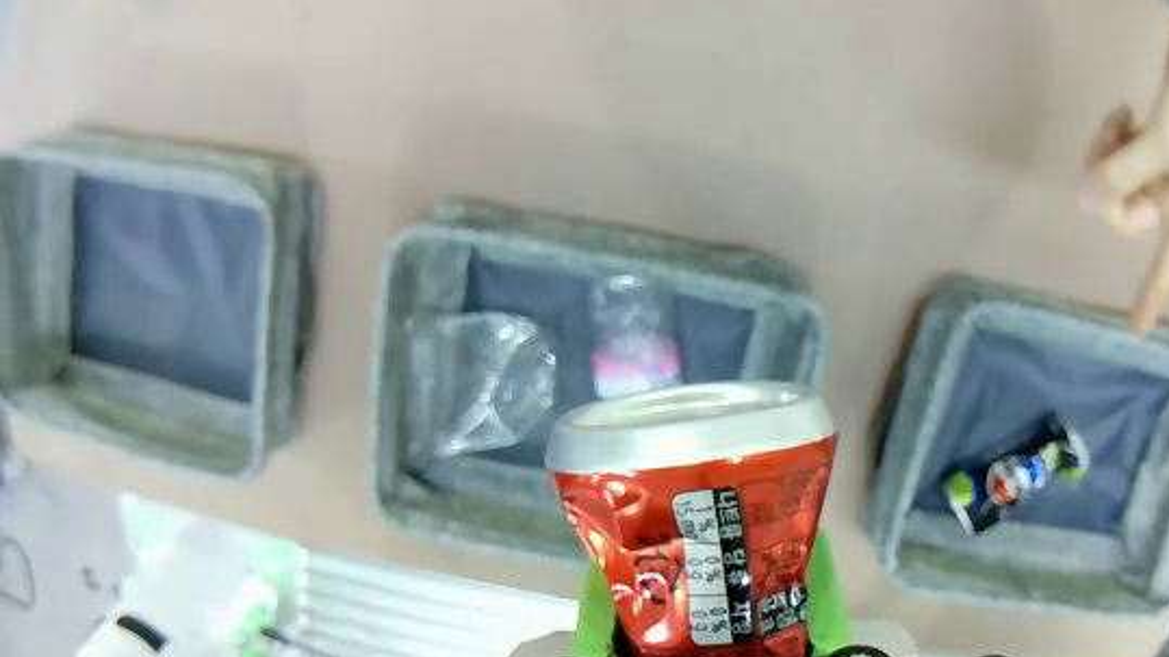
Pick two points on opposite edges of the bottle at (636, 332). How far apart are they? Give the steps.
Actual span ≈ 5.2 cm
Endpoints: (594, 339), (672, 328)
Span in the image = √((672 − 594)² + (339 − 328)²) = 79 px
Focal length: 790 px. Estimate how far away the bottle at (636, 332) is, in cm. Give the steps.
Distance from the camera = focal length × actual span ÷ span in the image = 790 × 5.2 ÷ 79 = 52.0 cm
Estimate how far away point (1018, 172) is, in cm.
53.6
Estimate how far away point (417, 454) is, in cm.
56.0
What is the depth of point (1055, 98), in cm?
51.7
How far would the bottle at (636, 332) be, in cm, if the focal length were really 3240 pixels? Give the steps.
Distance from the camera = focal length × actual span ÷ span in the image = 3240 × 5.2 ÷ 79 = 213.3 cm
